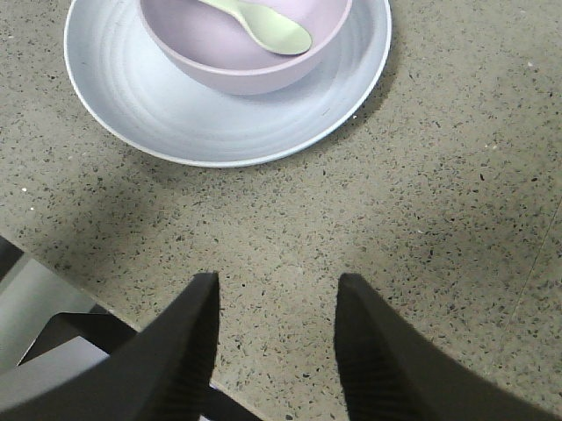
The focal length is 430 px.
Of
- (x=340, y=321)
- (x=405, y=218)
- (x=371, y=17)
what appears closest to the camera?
(x=340, y=321)

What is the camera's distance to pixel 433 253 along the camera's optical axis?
26.2 cm

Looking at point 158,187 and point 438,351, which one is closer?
point 438,351

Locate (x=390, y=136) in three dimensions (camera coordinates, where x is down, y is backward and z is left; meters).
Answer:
(-0.042, -0.293, -0.073)

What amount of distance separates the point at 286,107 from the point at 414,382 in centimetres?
24.5

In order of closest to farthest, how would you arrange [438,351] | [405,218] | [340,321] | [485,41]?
1. [438,351]
2. [340,321]
3. [405,218]
4. [485,41]

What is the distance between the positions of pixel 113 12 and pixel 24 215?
162 millimetres

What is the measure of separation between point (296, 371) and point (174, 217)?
4.63 inches

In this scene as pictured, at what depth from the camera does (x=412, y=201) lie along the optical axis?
27.5 centimetres

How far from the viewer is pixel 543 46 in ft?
1.05

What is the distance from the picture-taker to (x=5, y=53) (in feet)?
1.08

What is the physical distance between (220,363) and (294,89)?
0.18m

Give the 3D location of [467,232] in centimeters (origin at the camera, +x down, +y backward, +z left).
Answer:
(2.1, -26.7, -11.3)

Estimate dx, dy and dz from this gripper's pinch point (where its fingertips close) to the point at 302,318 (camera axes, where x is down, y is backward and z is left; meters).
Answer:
(0.039, -0.129, -0.012)

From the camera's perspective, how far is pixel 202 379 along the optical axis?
0.320 ft

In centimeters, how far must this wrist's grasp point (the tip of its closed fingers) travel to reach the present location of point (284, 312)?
13.6

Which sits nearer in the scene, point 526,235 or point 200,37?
point 526,235

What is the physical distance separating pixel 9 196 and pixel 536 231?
1.091ft

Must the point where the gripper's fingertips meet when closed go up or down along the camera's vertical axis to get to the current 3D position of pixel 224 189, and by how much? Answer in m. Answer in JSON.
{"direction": "up", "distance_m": 0.036}

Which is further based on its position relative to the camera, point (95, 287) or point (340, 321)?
point (95, 287)

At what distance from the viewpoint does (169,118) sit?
0.29m

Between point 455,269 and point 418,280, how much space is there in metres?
0.02

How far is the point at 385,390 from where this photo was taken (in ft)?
0.25

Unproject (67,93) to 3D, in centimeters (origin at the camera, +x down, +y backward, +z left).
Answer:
(-7.5, -31.2, 15.4)

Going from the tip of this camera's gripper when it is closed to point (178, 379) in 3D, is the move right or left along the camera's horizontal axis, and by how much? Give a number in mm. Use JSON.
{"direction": "left", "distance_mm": 18}

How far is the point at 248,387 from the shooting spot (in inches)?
9.41

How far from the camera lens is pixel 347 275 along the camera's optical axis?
0.12m
